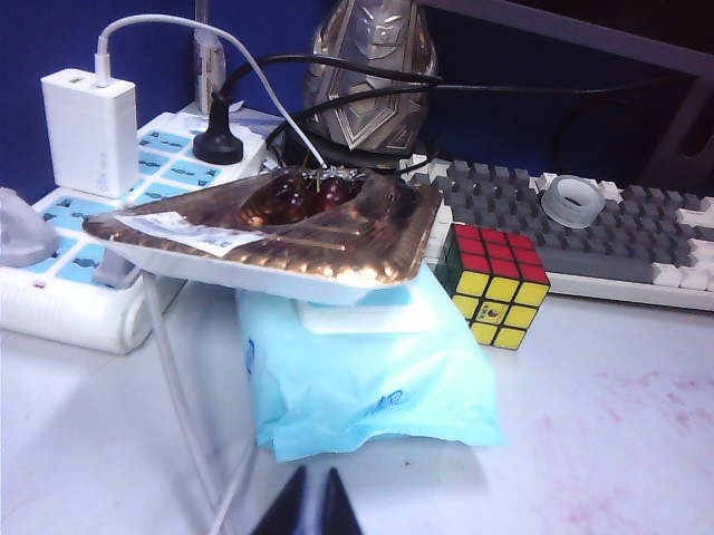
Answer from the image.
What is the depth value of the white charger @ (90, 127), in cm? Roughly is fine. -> about 31 cm
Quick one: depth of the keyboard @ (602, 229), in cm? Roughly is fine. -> about 43 cm
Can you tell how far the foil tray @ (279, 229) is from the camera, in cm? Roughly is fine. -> about 24 cm
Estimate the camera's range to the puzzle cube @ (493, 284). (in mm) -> about 311 mm
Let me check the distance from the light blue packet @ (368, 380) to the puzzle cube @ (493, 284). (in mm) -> about 119 mm
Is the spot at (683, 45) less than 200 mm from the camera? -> no
